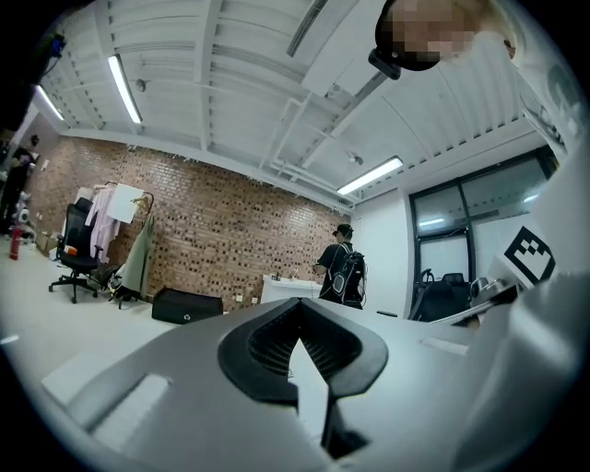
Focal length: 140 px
Q1. Judge whether the point at x=306, y=103 lies more than 2 m away from the camera.
A: No
B: Yes
A1. A: No

Q2. Looking at this photo, what's the depth of the case @ x=186, y=305?
A: 0.50 m
B: 0.35 m
A2. B: 0.35 m

Q3. Given the point at x=252, y=218 and the point at x=369, y=196, return the one closer to the camera.
A: the point at x=252, y=218
B: the point at x=369, y=196
A3. A: the point at x=252, y=218

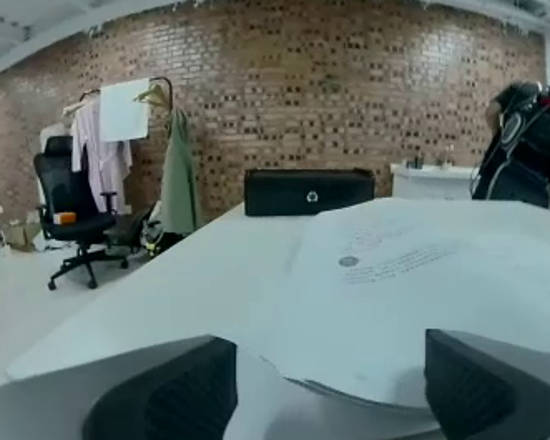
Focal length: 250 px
Q4. Judge whether the point at x=356, y=112 lies more than 0.9 m away from the camera.
A: No
B: Yes
A4. B: Yes

Q5. Looking at this photo, what's the depth of the point at x=520, y=73?
A: 3.32 m
B: 1.53 m
A5. B: 1.53 m

